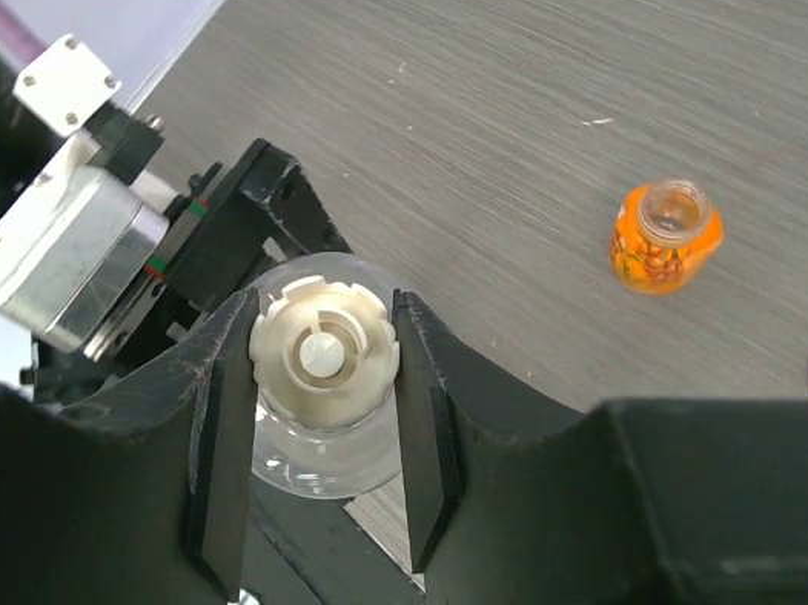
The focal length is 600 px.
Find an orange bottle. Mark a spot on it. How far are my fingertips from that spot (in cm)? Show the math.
Where the fingertips would meet: pixel (328, 308), depth ~ 14.9 cm
Orange bottle: pixel (667, 228), depth ~ 35.7 cm
Forward = object depth - fingertip depth = 35.7 - 14.9 = 20.8 cm
Right of the fingertips ~ 19.8 cm
Down from the fingertips ~ -2.3 cm
Total distance = sqrt(forward**2 + right**2 + down**2) = sqrt(20.8**2 + 19.8**2 + (-2.3)**2) = 28.8 cm
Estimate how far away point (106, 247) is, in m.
0.150
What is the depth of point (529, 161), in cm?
50.4
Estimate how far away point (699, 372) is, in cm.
41.4
